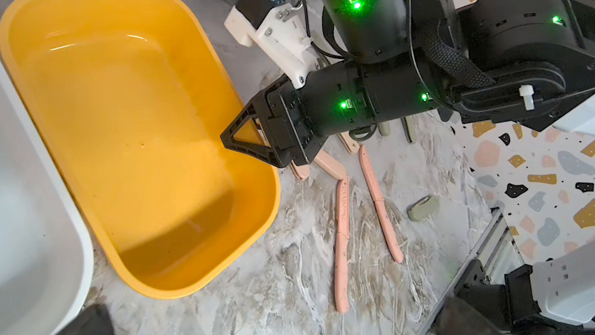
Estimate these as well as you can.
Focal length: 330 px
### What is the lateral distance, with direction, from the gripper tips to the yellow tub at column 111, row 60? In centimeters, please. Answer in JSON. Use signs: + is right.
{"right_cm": -16.2}

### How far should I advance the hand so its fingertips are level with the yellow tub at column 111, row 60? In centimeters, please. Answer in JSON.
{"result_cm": 25.9}

